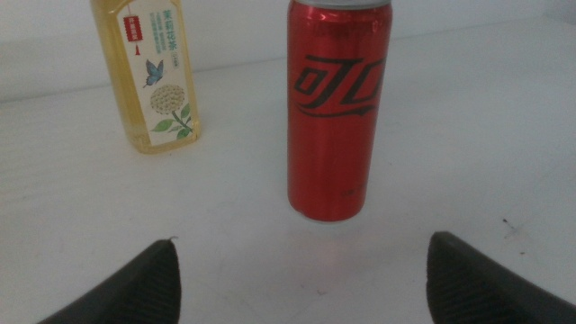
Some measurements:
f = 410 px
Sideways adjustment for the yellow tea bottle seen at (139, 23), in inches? left 4.3 inches
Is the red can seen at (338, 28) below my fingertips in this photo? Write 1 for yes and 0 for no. 0
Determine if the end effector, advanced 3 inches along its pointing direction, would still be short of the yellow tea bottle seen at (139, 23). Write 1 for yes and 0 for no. 1
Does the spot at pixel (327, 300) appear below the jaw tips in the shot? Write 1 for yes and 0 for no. 1
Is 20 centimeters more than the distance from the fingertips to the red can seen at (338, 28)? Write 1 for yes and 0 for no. 1
